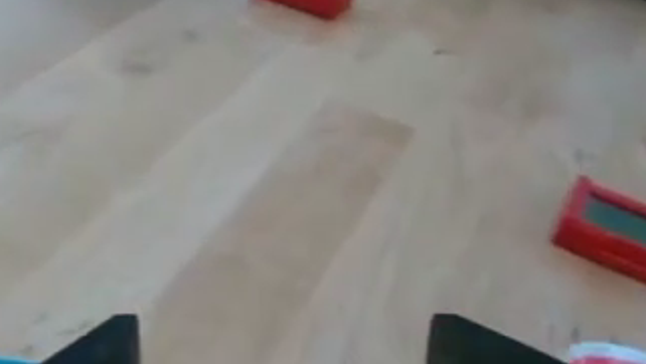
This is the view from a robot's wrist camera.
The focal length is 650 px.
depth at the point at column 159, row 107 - 0.331 m
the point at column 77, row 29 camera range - 0.381 m
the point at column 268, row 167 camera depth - 0.305 m
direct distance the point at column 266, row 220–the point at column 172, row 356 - 0.081 m
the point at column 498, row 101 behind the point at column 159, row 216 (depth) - 0.120 m
